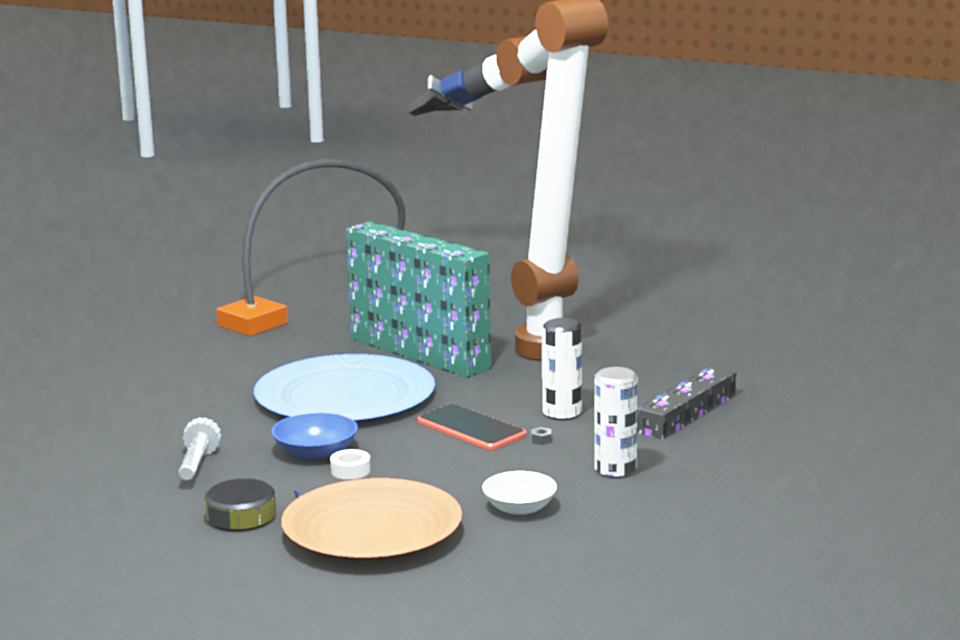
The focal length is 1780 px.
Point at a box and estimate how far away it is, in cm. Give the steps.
Pixel: (685, 402)
Endpoints: (676, 385), (695, 418)
Apparent size = sqrt((695 - 676)**2 + (418 - 385)**2) = 38 px
Real size ~ 5.3 cm
Depth = focal length * real size / apparent size = 1780 * 5.3 / 38 = 248.3 cm
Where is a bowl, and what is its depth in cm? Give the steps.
Pixel: (314, 434)
Endpoints: (273, 436), (353, 436)
Apparent size = 353 - 273 = 80 px
Real size ~ 10.6 cm
Depth = focal length * real size / apparent size = 1780 * 10.6 / 80 = 235.8 cm
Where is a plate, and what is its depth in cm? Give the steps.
Pixel: (345, 386)
Endpoints: (255, 387), (433, 387)
Apparent size = 433 - 255 = 178 px
Real size ~ 25.5 cm
Depth = focal length * real size / apparent size = 1780 * 25.5 / 178 = 255.0 cm
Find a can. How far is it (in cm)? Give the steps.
Pixel: (561, 368)
Endpoints: (561, 317), (561, 419)
Apparent size = 419 - 317 = 102 px
Real size ~ 14.1 cm
Depth = focal length * real size / apparent size = 1780 * 14.1 / 102 = 246.1 cm
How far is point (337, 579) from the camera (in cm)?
201.4
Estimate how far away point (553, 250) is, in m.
2.612
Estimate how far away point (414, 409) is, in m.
2.490
